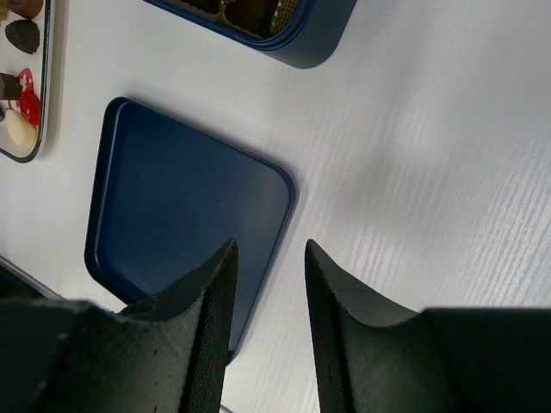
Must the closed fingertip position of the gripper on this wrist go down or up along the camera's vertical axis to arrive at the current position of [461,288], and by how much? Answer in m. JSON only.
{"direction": "down", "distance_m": 0.031}

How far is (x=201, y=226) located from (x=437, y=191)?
0.18 metres

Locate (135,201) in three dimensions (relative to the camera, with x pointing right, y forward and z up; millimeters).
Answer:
(-128, 305, 4)

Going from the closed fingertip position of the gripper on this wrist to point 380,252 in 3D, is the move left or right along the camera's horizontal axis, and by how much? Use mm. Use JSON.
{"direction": "right", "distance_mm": 69}

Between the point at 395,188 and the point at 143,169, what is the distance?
20.9 centimetres

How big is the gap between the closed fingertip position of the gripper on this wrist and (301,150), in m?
0.10

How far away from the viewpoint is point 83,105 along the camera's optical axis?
0.31 meters

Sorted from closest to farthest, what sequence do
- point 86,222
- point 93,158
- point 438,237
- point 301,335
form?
point 438,237, point 301,335, point 93,158, point 86,222

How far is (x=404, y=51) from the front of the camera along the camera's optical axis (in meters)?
0.19

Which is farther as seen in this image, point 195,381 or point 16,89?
point 16,89

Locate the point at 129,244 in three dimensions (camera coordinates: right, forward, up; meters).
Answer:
(-0.140, 0.319, -0.037)

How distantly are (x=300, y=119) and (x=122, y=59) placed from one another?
16.9 cm

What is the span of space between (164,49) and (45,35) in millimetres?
121

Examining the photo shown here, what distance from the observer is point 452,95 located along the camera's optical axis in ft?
0.60

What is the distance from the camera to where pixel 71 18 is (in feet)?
0.97

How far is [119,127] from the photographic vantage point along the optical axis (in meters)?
0.29

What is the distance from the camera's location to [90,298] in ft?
1.20

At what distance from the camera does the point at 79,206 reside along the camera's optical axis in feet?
1.12

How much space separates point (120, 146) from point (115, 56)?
0.08m

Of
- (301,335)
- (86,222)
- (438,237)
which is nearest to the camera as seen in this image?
(438,237)

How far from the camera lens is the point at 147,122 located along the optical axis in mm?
281

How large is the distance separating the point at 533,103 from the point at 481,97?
23mm

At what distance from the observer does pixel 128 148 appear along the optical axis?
295 millimetres

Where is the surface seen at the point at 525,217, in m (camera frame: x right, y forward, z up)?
(0.133, 0.178, -0.006)

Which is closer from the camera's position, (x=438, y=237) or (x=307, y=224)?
(x=438, y=237)

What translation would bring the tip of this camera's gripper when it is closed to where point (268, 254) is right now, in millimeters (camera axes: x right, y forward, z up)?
(-4, 103, -18)
